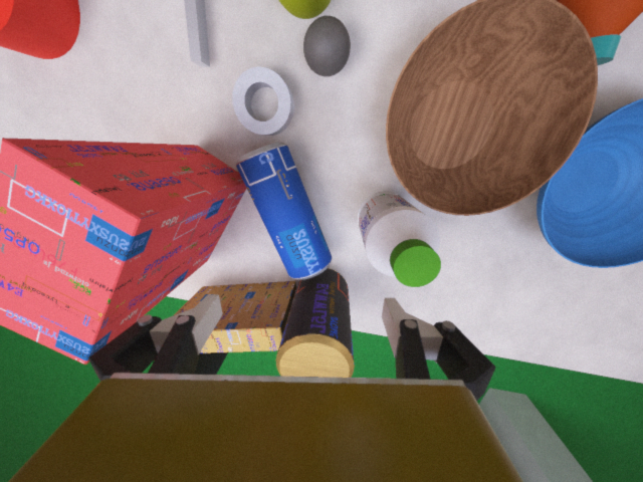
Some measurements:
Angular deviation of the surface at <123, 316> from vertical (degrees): 0 degrees
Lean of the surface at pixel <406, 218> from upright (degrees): 33 degrees
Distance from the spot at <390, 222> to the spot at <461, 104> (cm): 14.4cm
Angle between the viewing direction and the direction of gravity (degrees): 22 degrees
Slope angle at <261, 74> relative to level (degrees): 0 degrees
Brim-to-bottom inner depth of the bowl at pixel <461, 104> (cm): 5.6cm
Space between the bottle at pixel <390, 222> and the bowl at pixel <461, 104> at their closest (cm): 0.5cm
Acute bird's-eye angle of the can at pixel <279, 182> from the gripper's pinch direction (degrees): 68 degrees
